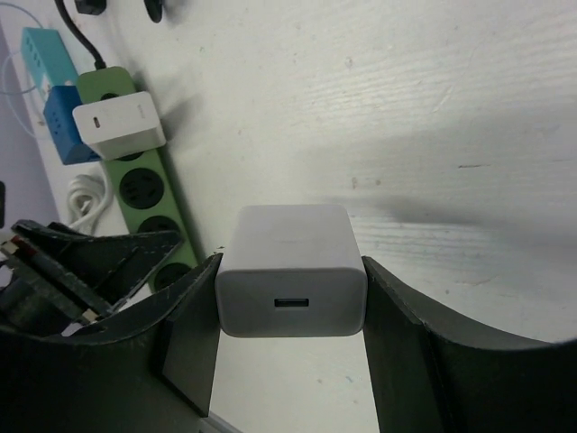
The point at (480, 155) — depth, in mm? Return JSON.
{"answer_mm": 156}
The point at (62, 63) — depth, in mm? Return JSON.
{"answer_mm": 411}
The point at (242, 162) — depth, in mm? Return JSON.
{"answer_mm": 264}
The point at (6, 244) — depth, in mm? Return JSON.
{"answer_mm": 266}
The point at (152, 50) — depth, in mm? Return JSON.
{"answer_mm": 303}
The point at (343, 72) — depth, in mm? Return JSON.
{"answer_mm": 190}
